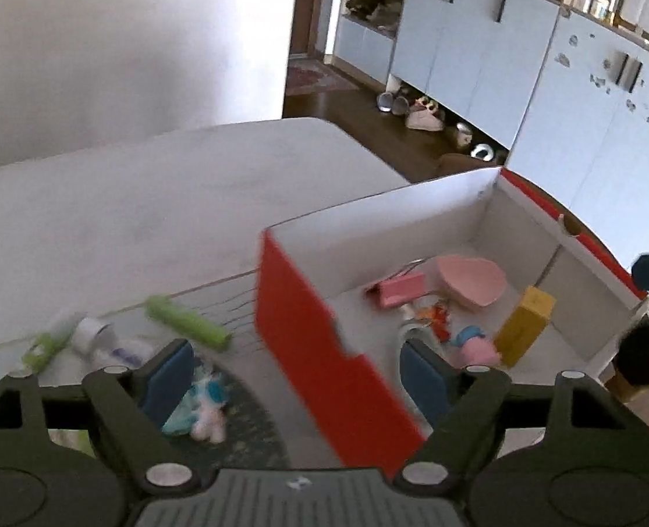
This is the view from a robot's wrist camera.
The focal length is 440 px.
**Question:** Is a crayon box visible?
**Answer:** No.

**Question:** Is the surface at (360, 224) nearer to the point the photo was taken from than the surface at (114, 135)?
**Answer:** Yes.

